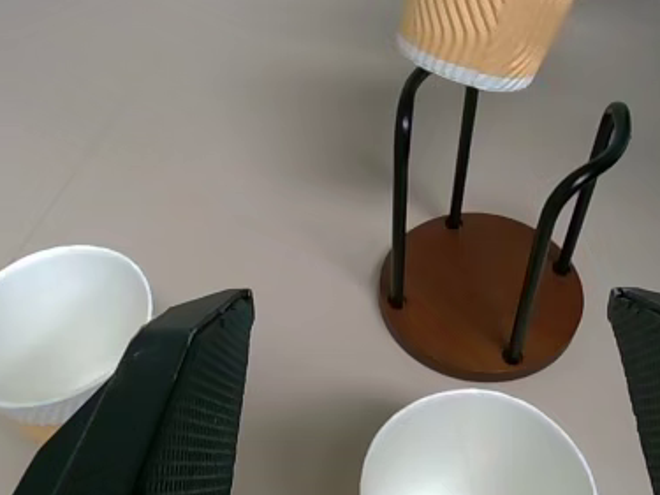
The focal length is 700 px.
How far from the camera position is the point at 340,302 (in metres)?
0.361

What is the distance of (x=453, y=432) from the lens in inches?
9.67

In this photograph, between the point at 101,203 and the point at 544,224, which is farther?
the point at 101,203

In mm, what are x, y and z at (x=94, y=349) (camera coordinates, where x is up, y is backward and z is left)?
(-46, -311, 104)

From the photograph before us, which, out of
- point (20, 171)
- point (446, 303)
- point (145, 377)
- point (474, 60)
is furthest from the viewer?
point (20, 171)

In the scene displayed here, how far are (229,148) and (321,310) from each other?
0.450 feet

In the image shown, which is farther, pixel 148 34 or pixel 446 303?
pixel 148 34

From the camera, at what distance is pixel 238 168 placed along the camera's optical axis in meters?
0.428

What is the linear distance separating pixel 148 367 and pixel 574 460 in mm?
184

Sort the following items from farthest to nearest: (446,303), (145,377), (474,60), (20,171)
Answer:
1. (20,171)
2. (446,303)
3. (474,60)
4. (145,377)

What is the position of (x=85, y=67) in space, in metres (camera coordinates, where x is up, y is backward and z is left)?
(0.129, -0.506, 0.175)

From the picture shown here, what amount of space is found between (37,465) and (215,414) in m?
0.023

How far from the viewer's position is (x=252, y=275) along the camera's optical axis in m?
0.374

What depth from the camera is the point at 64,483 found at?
0.204 feet

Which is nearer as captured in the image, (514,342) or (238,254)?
(514,342)

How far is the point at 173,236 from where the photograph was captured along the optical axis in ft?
1.294

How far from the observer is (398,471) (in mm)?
247

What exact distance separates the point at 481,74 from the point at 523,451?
139 millimetres

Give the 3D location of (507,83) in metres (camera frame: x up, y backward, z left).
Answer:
(0.063, -0.266, -0.068)

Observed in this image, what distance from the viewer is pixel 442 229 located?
1.237 ft

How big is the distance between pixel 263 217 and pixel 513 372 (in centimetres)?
16.6

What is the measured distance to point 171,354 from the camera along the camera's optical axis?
7.5 centimetres

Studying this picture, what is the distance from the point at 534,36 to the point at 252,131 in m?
0.232
